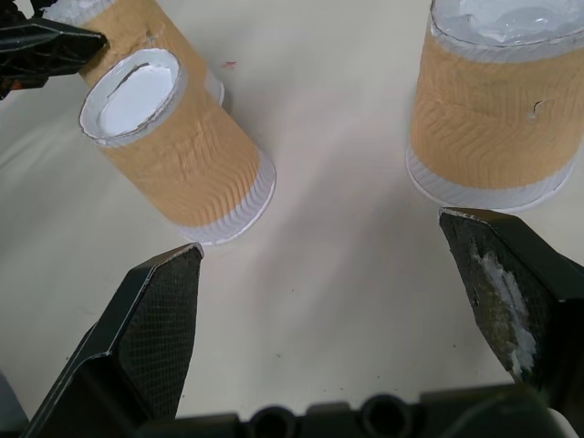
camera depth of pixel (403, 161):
7.8in
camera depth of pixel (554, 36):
4.3in
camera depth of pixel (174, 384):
3.0in
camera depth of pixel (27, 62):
7.3in
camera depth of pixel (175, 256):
3.5in
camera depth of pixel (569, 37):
4.2in
